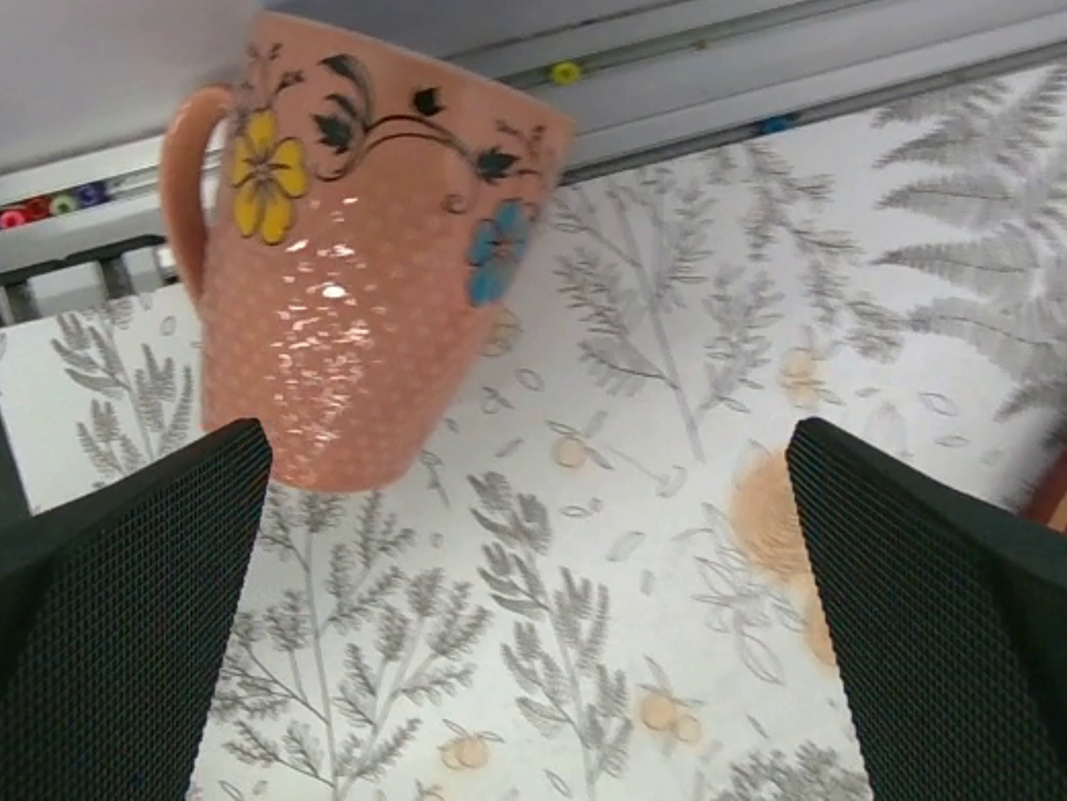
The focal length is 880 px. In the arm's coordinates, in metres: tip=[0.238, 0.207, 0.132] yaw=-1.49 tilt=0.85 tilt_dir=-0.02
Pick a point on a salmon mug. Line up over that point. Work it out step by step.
Salmon mug: pixel (359, 259)
Where the gripper would land: (491, 368)
Error right in the image ≈ -0.033 m
Error up in the image ≈ 0.030 m
Image right, in the arm's axes = (cos(yaw), sin(yaw)) = (cos(-1.49), sin(-1.49)) = (0.081, -0.997)
Image up, in the arm's axes = (-sin(yaw), cos(yaw)) = (0.997, 0.081)
Move = error right * image right + error up * image up = -0.033 * (0.081, -0.997) + 0.030 * (0.997, 0.081) = (0.027, 0.035) m
New position = tip + move = (0.238, 0.207) + (0.027, 0.035) = (0.265, 0.242) m
Distance to move = sqrt(0.027^2 + 0.035^2) = 0.044 m
Lined up before moving (within 0.02 m)? 0.044 >= 0.02, so no
